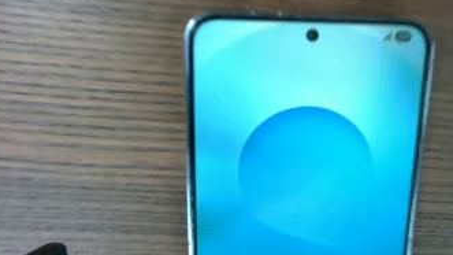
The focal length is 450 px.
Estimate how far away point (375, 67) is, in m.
0.127
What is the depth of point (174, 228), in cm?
14.2
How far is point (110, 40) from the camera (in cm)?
12.6
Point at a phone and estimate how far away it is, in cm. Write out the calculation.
Pixel: (309, 87)
Edge pixels: (188, 185), (416, 185)
Span in the image = 416 − 188 = 228 px
Real span ≈ 7.0 cm
Depth = focal length × real span / span in the image = 450 × 7.0 / 228 = 13.8 cm
